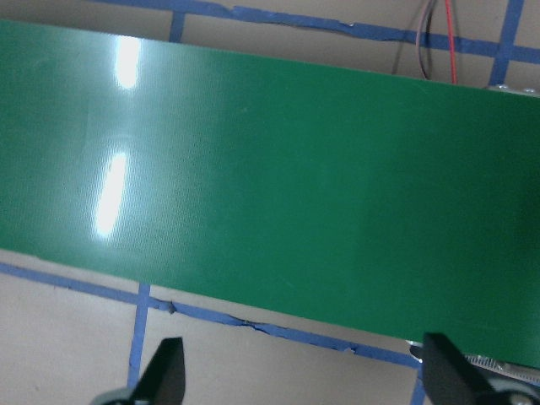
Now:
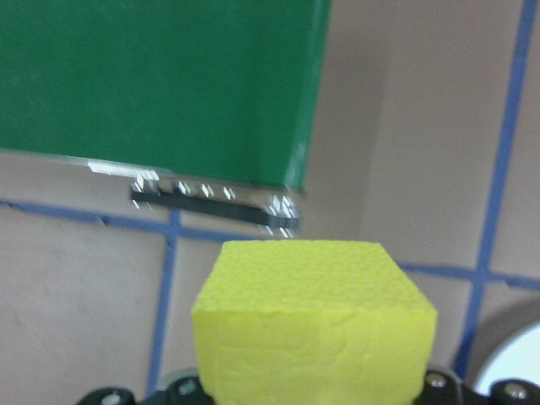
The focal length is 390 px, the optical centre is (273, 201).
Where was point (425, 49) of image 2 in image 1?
out of view
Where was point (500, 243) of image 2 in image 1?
out of view
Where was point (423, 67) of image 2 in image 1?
out of view
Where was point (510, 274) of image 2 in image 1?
out of view
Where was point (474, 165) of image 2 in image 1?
out of view
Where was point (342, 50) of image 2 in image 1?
out of view
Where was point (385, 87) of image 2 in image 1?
out of view
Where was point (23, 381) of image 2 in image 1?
out of view
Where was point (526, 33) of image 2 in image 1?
out of view
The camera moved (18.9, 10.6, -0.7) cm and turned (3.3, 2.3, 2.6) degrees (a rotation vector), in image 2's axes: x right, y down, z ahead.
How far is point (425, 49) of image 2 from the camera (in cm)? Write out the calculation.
In image 1: out of view, so can't triangulate
Depth by eye ≈ 29.1 cm
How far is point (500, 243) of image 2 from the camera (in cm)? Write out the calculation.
In image 1: out of view, so can't triangulate
Depth by eye ≈ 29.4 cm
